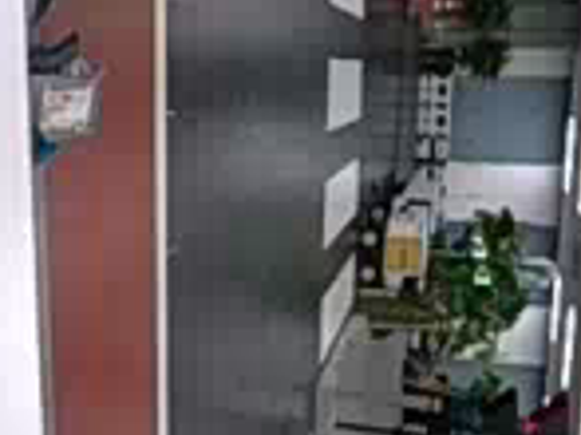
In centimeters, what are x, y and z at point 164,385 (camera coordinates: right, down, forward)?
(-48.8, 64.2, 321.7)

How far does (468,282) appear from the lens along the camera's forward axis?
30.214ft

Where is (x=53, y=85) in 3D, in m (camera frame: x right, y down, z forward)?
(-0.556, -0.309, 1.957)

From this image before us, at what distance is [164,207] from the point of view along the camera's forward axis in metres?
3.12

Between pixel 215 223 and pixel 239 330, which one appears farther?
pixel 239 330

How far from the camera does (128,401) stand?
2.93 meters

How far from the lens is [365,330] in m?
8.80

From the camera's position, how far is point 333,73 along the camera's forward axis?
6786 millimetres

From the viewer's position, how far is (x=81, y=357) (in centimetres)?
252.0

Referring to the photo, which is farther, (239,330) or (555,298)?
(555,298)

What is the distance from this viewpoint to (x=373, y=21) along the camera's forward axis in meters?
8.85

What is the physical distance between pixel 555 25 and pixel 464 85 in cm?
139.0

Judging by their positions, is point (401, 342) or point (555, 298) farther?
point (555, 298)

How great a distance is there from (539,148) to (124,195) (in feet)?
33.34

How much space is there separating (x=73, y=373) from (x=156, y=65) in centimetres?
115.5

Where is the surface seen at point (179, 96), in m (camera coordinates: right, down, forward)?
(-0.436, -0.465, 3.305)

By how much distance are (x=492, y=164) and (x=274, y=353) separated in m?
7.75

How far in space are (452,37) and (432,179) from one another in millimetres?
1980

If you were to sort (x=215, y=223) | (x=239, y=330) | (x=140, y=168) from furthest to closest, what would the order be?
(x=239, y=330)
(x=215, y=223)
(x=140, y=168)

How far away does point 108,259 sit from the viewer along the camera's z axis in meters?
2.69

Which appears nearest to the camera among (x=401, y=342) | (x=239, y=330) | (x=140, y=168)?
(x=140, y=168)

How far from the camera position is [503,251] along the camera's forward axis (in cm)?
996.9

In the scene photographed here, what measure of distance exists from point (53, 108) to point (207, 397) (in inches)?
84.57
